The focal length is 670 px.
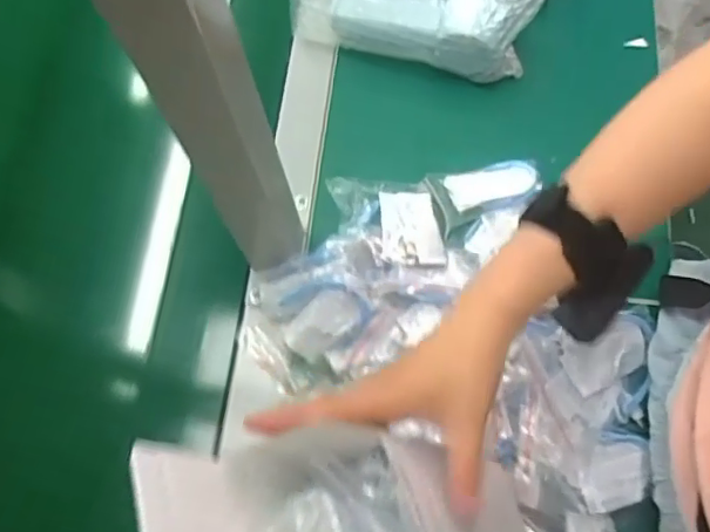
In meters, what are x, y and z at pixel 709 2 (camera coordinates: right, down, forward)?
(0.608, -0.453, 1.093)

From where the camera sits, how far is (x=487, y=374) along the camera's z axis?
1.161 ft

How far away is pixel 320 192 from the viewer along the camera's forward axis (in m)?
0.54

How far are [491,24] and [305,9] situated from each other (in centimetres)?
16.1

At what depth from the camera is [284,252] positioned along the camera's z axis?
0.51m

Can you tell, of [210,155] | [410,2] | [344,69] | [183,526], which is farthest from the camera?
[344,69]

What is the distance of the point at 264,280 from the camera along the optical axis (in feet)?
1.68

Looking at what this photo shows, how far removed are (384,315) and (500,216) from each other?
123 mm

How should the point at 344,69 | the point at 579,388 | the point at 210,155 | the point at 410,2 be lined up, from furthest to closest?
1. the point at 344,69
2. the point at 410,2
3. the point at 579,388
4. the point at 210,155

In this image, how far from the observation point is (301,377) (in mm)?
506

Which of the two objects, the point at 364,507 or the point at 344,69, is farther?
the point at 344,69

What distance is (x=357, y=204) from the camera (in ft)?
1.73

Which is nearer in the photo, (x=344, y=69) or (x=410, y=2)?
(x=410, y=2)

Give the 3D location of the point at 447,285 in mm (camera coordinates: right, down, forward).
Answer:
(71, 15, 501)

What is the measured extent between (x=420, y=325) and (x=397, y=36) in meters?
0.26

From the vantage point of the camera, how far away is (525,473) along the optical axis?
41.6 centimetres

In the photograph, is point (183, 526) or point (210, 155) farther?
point (210, 155)

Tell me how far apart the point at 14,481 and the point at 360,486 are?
50.8 cm

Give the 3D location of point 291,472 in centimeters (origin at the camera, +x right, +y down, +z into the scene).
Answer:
(-3.1, 10.3, 33.6)

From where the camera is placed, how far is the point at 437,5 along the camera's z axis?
1.788ft

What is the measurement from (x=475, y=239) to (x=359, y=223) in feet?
0.30

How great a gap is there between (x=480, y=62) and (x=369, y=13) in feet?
0.34

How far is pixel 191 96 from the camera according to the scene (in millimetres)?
320
